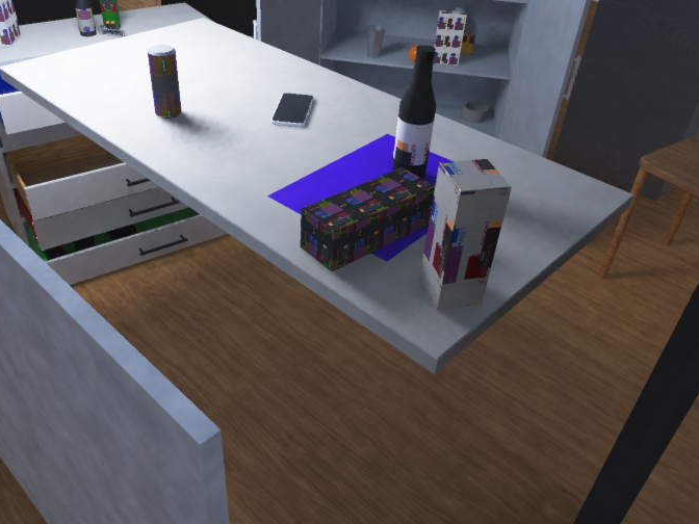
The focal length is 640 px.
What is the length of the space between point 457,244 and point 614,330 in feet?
4.788

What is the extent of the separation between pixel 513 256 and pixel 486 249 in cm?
17.2

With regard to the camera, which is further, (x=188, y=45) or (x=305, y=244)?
(x=188, y=45)

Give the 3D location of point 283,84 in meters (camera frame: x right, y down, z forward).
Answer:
(-0.149, -0.400, 1.446)

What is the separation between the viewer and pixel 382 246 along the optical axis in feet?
3.209

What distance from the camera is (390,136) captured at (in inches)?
50.14

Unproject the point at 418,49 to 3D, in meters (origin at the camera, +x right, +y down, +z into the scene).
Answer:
(0.107, -0.331, 1.007)

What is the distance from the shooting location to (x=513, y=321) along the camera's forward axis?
206.9cm

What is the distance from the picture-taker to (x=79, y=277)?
80.30 inches

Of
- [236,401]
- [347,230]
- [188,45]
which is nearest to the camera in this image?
[347,230]

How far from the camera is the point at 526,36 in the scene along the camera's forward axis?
2160mm

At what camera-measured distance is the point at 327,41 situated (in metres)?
2.435

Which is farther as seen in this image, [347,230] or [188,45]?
[188,45]

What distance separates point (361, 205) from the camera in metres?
0.939

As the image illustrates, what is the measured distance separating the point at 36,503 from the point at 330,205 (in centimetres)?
102.8

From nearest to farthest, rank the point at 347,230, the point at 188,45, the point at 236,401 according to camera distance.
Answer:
1. the point at 347,230
2. the point at 188,45
3. the point at 236,401

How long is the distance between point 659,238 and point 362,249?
6.361ft

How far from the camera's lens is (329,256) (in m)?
0.914

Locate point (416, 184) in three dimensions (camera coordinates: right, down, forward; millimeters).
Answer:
(103, -119, 995)

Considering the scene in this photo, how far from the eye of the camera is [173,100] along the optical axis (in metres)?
1.258

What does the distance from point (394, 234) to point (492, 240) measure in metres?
0.196

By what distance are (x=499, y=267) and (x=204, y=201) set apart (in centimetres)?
48.1
